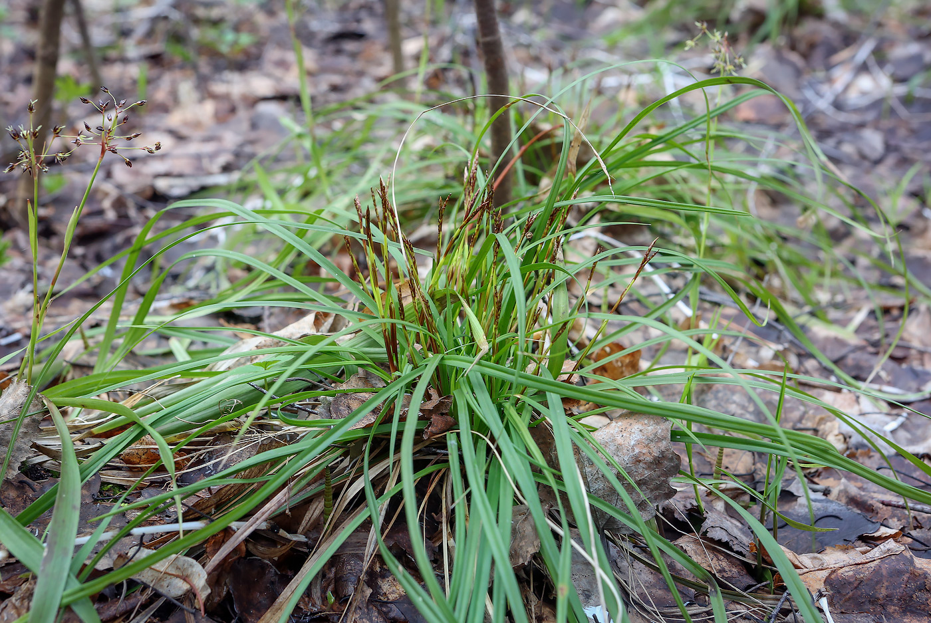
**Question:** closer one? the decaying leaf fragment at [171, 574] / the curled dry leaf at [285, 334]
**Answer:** the decaying leaf fragment

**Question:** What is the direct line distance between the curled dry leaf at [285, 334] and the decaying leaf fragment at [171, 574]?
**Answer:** 14.7 centimeters

